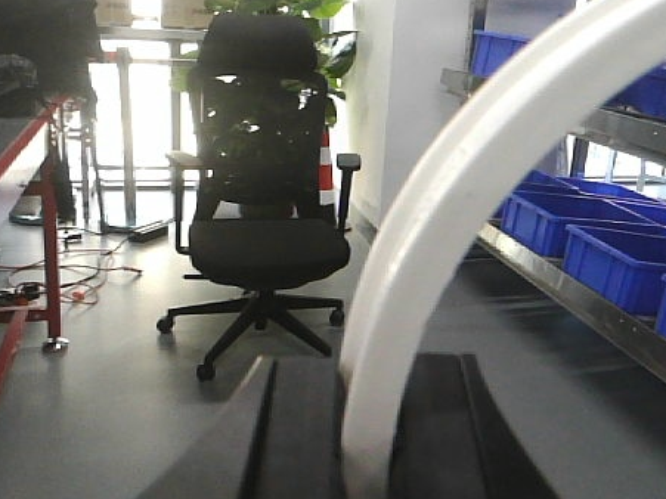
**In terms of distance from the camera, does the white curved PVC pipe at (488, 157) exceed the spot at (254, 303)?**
no

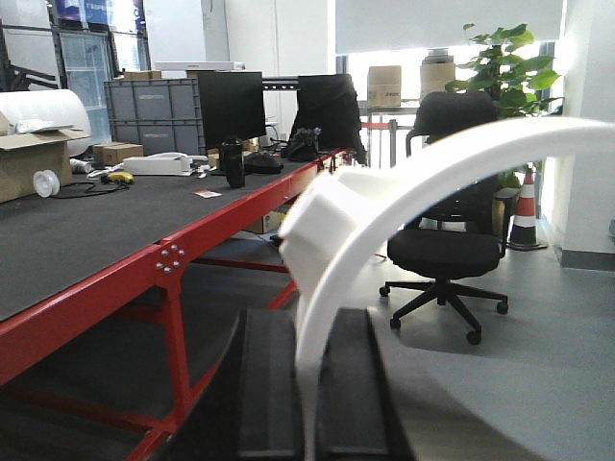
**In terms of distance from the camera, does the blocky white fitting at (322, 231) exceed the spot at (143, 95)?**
no

